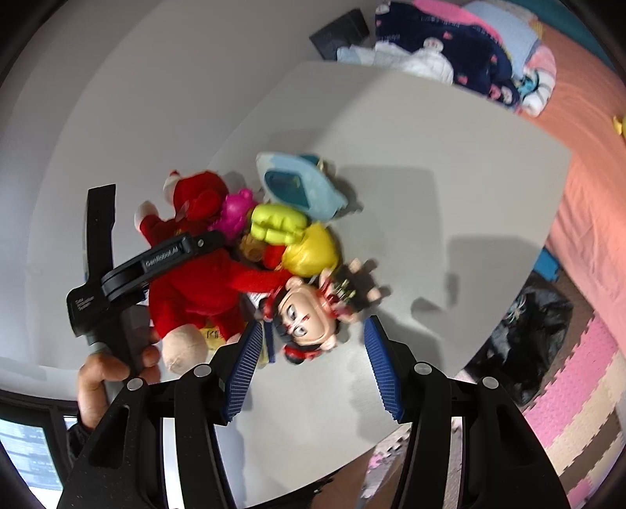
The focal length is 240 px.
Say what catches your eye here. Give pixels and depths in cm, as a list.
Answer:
- table (450,165): 19.1 cm

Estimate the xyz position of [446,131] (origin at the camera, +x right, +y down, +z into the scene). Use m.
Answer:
(0.142, -0.140, 0.198)

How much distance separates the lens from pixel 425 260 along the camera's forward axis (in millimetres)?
187

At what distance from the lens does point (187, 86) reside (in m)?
0.27

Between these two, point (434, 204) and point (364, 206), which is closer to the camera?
point (434, 204)

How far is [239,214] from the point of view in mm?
239

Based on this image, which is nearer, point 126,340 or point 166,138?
point 126,340

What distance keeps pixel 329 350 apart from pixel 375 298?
0.218 feet

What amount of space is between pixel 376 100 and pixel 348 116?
0.149 ft

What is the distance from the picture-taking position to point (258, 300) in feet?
0.82

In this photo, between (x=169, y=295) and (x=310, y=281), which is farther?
(x=310, y=281)

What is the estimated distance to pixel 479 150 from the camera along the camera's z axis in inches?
6.98

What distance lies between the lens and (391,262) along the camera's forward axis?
20.1cm

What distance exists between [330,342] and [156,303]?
0.485ft

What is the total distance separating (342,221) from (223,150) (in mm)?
287

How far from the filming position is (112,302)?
12.4 centimetres

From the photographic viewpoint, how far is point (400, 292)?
7.54 inches

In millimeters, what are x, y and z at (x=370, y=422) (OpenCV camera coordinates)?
(51, 141, 173)
